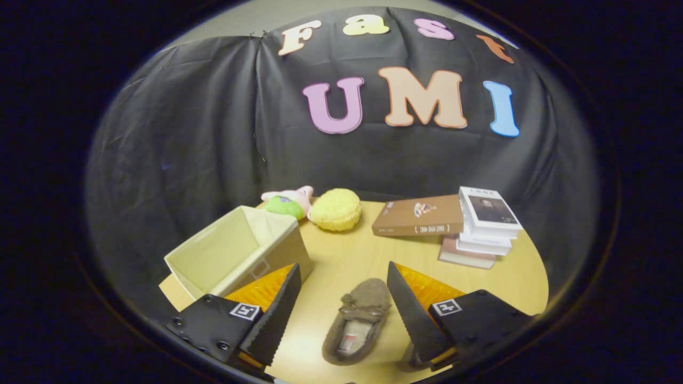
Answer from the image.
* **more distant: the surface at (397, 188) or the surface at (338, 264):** the surface at (397, 188)
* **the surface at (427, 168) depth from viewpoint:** 0.707 metres
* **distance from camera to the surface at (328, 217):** 0.505 metres
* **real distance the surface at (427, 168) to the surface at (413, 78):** 0.469 metres
